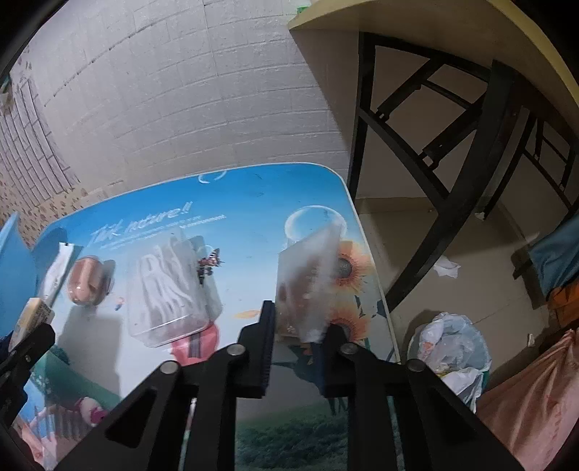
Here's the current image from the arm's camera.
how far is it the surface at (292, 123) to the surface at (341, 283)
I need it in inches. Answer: My estimate is 23.8 in.
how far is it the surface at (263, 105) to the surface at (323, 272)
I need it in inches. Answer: My estimate is 24.3 in.
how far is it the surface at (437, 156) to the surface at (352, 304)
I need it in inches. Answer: My estimate is 11.3 in.
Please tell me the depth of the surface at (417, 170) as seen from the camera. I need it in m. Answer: I'd say 0.291 m.
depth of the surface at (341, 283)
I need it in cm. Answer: I'd say 14.6 cm.
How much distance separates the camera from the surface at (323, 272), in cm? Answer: 9.8 cm or so.
